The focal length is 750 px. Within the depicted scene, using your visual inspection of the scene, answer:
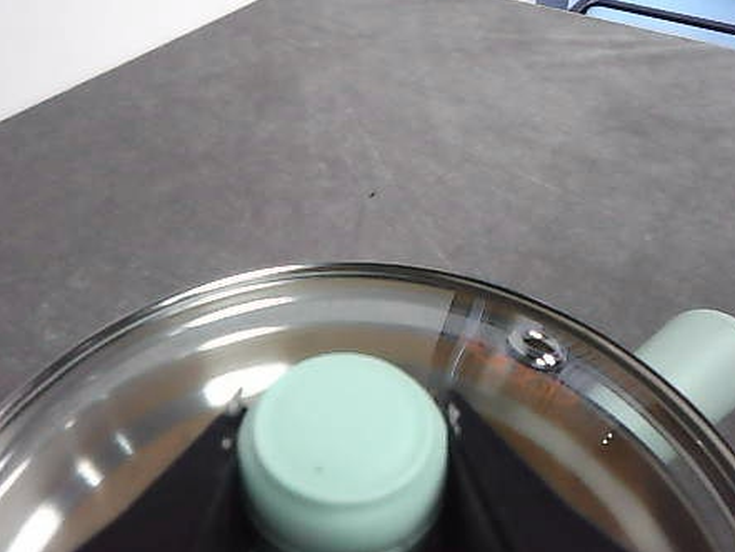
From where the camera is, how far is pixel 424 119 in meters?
0.586

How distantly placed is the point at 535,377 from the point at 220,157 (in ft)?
1.344

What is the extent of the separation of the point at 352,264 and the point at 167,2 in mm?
566

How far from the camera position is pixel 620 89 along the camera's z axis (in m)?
0.623

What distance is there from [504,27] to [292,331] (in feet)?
2.002

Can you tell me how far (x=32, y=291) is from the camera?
42.9 cm

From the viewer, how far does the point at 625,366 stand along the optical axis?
0.172m

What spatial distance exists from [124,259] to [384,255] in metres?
0.157

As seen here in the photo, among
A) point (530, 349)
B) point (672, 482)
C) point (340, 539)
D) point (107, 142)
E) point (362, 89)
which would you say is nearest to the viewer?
point (340, 539)

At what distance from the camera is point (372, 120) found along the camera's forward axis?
1.921 feet

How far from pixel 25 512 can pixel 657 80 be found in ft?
2.012

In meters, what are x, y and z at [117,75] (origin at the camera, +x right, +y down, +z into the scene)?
(-0.213, -0.171, 0.634)

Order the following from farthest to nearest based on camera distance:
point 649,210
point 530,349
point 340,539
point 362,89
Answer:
point 362,89
point 649,210
point 530,349
point 340,539

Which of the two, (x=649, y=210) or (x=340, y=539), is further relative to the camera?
(x=649, y=210)

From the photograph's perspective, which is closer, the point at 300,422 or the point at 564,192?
the point at 300,422

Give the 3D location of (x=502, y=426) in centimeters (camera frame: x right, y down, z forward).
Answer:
(3.0, 3.3, 17.0)

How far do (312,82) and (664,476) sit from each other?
1.724 ft

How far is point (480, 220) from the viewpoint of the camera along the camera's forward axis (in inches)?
19.19

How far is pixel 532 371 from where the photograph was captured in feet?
0.574

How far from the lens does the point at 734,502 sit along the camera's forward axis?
151 mm

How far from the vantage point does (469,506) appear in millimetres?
90

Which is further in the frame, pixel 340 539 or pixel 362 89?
pixel 362 89

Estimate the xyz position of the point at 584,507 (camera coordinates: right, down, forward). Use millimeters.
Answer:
(44, 48, 160)
